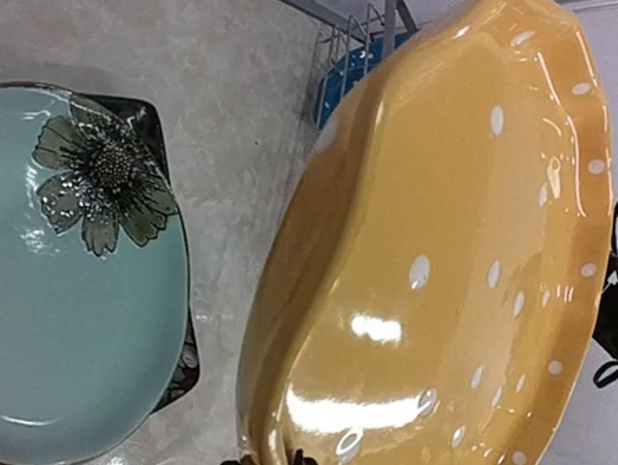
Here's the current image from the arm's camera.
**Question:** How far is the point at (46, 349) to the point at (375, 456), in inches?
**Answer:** About 7.4 inches.

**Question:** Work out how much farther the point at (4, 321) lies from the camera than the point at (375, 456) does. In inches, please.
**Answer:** About 3.5 inches.

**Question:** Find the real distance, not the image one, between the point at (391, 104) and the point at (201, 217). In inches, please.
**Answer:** About 12.0 inches.

